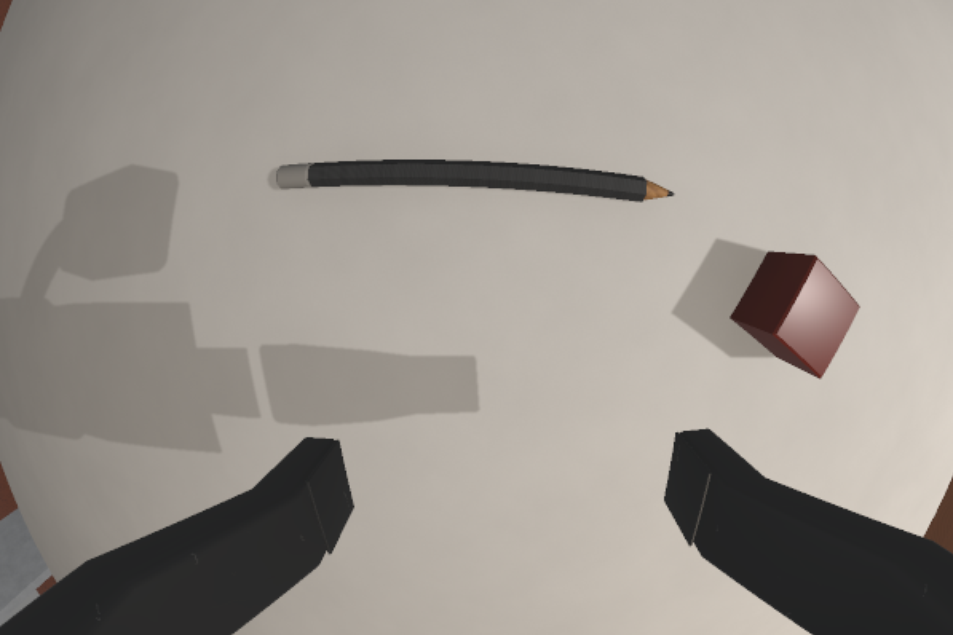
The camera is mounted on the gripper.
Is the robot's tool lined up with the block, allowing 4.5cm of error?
Nope.

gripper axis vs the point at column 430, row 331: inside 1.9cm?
Nope.

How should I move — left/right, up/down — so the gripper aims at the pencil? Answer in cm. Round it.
1cm left, 7cm up.

